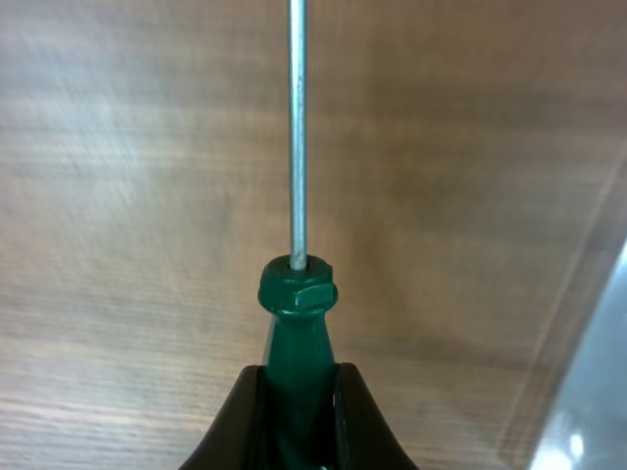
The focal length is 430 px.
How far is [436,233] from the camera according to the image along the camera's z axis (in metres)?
0.157

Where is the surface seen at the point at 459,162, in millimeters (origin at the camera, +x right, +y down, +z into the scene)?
(52, -26, 153)

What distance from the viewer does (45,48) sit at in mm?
140

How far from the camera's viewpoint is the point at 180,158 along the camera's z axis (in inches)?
5.82

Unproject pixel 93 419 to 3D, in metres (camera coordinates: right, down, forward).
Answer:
(-0.086, 0.072, 0.161)

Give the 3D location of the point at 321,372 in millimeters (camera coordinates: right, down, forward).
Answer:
(2, 28, 86)

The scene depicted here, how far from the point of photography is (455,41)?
147 mm

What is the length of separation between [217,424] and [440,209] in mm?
116

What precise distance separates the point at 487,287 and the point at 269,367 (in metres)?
0.106

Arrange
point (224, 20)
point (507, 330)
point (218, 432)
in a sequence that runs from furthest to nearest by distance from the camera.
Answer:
1. point (507, 330)
2. point (224, 20)
3. point (218, 432)

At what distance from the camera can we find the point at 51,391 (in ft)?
0.521

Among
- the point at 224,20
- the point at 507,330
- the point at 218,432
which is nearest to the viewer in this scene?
the point at 218,432

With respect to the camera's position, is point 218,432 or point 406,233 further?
point 406,233

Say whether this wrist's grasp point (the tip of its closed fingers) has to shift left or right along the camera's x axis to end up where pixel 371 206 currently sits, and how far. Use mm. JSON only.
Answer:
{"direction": "right", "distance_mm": 24}

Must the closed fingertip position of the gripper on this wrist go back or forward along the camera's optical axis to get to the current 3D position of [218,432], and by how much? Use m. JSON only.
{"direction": "back", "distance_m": 0.032}

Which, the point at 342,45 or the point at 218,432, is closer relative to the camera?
the point at 218,432

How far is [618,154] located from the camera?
0.156 m

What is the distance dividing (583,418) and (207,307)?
15.8cm

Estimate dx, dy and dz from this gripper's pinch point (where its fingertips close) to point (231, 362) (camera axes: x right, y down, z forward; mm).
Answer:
(-28, 14, 66)

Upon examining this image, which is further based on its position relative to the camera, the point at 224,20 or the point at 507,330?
the point at 507,330

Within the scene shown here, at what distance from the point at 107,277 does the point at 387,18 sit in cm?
13.4

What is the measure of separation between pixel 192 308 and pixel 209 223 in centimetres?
3.3

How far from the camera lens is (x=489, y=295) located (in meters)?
0.162

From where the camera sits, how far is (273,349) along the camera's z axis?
0.087m

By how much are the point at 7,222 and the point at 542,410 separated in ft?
0.711

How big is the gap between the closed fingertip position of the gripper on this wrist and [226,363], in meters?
0.074

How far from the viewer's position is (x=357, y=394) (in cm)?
7.7
